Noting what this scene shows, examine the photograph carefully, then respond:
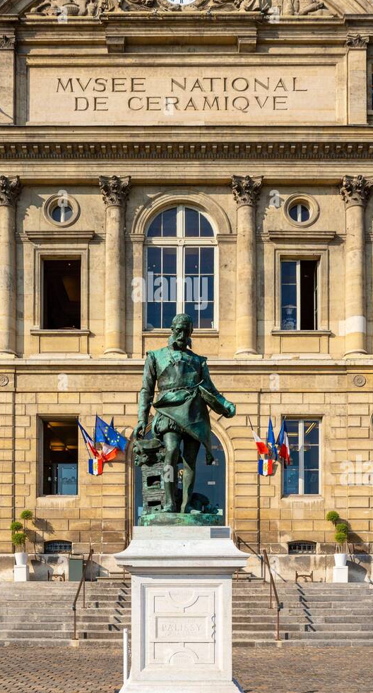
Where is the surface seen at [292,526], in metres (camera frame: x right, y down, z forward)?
(3.04, 5.16, 30.96)

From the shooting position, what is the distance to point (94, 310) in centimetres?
3188

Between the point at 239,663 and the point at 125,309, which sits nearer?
the point at 239,663

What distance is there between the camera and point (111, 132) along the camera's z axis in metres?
31.5

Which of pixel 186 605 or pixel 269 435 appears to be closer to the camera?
pixel 186 605

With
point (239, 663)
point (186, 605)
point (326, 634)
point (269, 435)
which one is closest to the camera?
point (186, 605)

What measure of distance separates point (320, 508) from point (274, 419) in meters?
2.86

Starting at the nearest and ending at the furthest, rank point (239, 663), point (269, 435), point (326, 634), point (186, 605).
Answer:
point (186, 605)
point (239, 663)
point (326, 634)
point (269, 435)

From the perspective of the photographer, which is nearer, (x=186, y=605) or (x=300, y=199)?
(x=186, y=605)

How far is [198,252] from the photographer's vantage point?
32.2 metres

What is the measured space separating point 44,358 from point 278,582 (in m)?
9.21

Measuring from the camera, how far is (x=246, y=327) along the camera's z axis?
31434 mm

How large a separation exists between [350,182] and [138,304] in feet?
23.7

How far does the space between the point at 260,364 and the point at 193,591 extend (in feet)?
64.0

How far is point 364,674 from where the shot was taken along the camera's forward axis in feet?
64.8

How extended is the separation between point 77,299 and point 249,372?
6042mm

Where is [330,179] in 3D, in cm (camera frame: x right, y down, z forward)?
(427, -496, 3194)

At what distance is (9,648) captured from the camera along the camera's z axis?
2421 centimetres

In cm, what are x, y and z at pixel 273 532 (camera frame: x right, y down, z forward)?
(249, 532, 3094)

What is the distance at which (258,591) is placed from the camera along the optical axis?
2764 centimetres

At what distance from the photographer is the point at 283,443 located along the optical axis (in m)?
30.5

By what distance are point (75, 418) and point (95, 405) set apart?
79cm

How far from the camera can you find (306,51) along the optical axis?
32.4m
